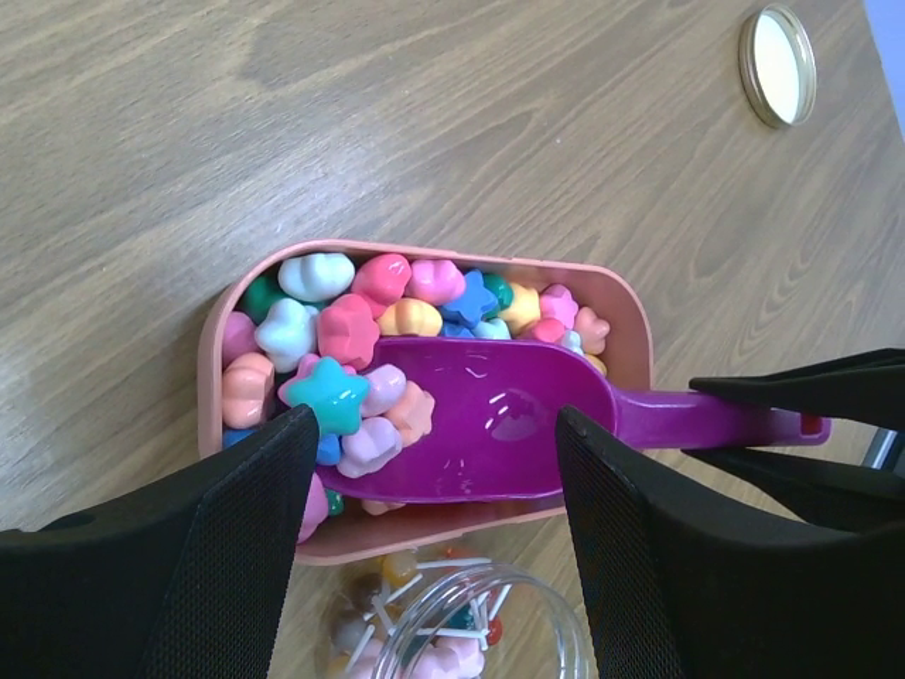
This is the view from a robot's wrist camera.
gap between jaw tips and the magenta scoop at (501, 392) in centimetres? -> It's 4.9 cm.
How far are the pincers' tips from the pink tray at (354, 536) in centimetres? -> roughly 6.2 cm
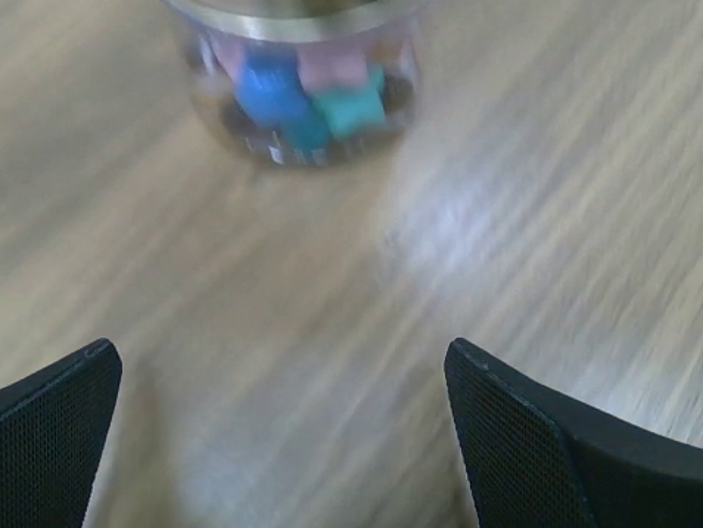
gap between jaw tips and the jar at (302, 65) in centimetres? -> It's 7.6 cm.
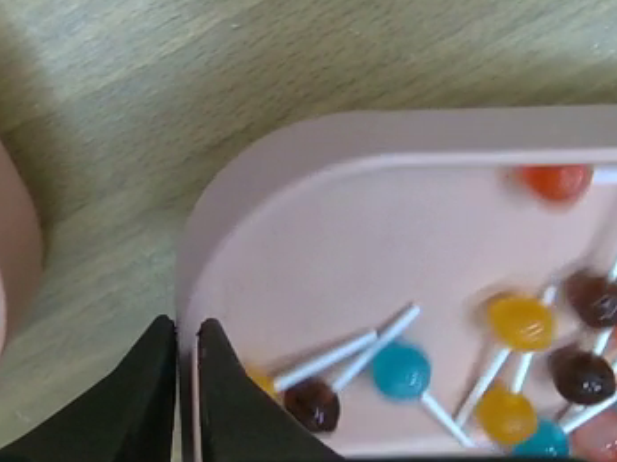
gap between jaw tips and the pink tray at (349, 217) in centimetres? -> It's 4.7 cm.
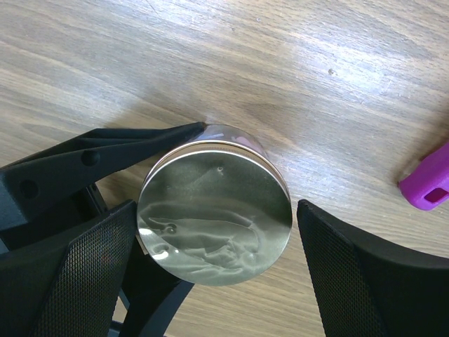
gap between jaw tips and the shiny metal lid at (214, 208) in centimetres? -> It's 0.9 cm.
